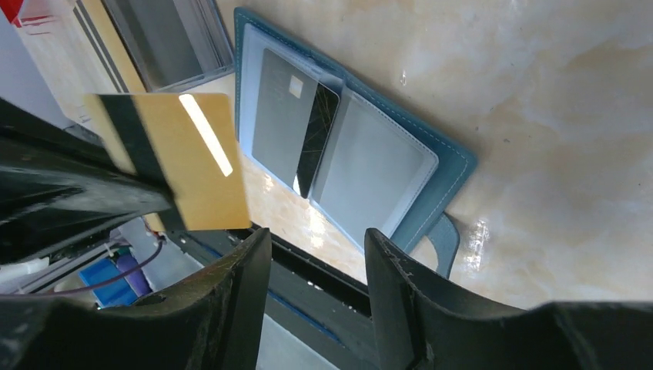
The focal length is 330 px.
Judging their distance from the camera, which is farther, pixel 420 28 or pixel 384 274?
pixel 420 28

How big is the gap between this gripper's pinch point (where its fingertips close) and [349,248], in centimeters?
10.3

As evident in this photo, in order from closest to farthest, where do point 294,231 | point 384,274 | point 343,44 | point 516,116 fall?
point 384,274 → point 516,116 → point 343,44 → point 294,231

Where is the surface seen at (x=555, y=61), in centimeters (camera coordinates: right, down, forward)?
(7.9, -4.4, 11.4)

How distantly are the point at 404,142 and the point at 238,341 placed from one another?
109mm

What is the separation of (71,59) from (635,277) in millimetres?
603

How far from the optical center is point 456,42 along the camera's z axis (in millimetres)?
131

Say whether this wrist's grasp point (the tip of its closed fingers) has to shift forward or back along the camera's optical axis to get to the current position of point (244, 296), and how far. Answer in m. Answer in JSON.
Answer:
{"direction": "back", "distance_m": 0.054}

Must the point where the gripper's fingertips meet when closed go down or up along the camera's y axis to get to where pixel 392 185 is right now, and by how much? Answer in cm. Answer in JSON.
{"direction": "up", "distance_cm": 2.1}

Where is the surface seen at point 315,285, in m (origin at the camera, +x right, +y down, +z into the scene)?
(-0.011, 0.091, 0.310)

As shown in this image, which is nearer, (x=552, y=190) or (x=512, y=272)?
(x=552, y=190)

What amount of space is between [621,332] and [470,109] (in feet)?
0.403

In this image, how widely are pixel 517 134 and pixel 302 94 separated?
108mm

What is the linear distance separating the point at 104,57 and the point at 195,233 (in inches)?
9.48

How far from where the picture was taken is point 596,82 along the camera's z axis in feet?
0.359

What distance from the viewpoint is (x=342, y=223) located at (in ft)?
0.713

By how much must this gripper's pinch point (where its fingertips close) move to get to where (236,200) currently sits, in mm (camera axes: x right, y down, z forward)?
(-41, -14, 17)

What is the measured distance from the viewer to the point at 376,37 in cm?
15.2

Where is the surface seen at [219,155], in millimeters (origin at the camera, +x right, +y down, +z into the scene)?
(-47, -14, 146)

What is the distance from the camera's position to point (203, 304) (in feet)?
0.224

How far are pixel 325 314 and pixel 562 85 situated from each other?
27.6 centimetres

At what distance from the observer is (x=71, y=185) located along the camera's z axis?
0.142 m

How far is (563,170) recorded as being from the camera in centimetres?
12.9

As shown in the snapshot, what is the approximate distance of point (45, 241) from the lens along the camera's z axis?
15.5 centimetres

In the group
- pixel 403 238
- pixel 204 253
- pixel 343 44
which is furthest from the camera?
pixel 204 253

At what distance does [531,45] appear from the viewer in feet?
0.381

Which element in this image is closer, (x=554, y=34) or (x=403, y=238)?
(x=554, y=34)
